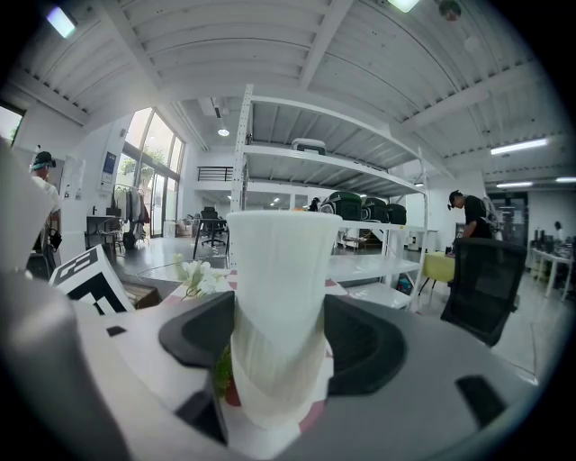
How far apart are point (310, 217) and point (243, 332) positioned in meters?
0.09

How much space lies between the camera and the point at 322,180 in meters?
1.29

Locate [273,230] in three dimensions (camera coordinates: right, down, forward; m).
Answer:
(-0.004, 0.000, 0.065)

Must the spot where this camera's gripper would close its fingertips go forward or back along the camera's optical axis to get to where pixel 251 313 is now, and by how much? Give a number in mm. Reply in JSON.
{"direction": "back", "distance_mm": 29}

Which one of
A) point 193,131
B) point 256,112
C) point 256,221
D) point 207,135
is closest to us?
point 256,221

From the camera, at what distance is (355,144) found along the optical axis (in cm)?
118.5

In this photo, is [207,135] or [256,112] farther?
[207,135]

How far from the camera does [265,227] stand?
6.6 centimetres

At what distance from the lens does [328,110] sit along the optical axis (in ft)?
2.64

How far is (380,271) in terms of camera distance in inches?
38.31

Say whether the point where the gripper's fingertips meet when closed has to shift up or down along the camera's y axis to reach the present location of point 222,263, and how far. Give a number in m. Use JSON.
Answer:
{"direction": "down", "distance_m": 0.492}

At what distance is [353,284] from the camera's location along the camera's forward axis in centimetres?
167.4

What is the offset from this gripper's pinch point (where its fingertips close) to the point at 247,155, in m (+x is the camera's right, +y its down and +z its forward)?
(-0.208, -0.526, 0.679)

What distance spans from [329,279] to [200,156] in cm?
752.5

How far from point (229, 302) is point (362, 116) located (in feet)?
8.24

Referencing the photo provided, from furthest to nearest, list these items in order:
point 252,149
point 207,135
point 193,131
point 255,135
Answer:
1. point 207,135
2. point 193,131
3. point 255,135
4. point 252,149

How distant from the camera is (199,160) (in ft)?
18.26

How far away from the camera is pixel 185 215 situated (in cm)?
518.9

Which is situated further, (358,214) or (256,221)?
(358,214)

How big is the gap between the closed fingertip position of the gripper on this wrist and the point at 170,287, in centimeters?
181.6

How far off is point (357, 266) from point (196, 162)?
7363 millimetres

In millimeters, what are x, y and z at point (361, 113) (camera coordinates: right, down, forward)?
(1150, -1662, 1423)

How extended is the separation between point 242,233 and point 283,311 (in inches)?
2.01

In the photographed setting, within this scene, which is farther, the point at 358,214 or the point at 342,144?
the point at 342,144

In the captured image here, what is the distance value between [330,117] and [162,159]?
5.66 metres

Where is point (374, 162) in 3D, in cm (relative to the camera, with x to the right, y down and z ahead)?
(124.7, -89.6, 148.7)

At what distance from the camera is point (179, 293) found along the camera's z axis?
0.36 m
